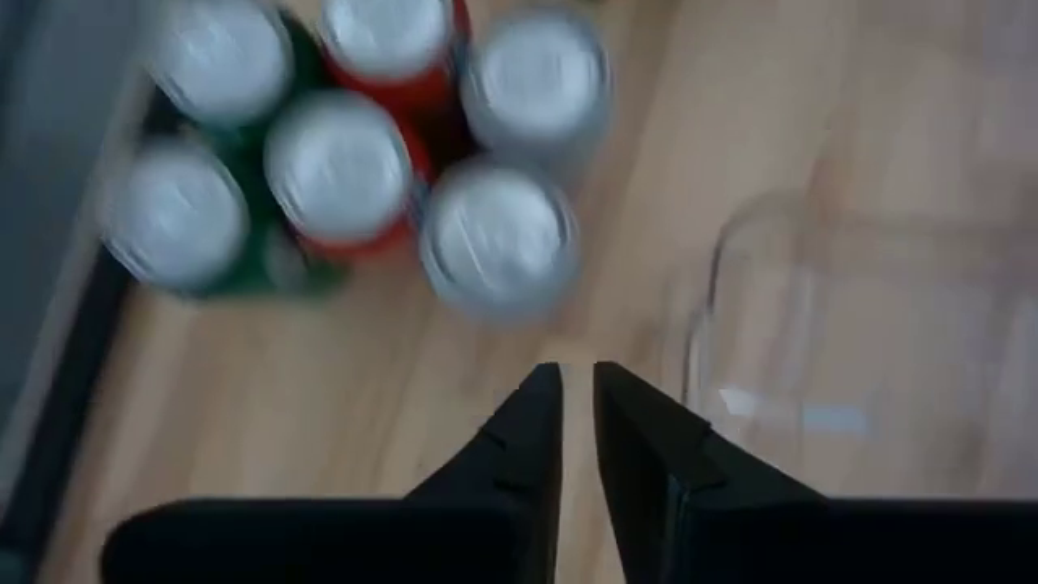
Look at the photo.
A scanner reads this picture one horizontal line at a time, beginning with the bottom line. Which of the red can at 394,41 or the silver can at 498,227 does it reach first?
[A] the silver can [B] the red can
[A]
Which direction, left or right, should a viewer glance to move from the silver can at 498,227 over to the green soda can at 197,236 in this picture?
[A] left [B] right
[A]
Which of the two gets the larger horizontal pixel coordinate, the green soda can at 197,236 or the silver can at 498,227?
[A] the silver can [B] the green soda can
[A]
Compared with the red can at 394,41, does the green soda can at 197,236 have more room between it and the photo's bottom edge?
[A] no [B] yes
[A]
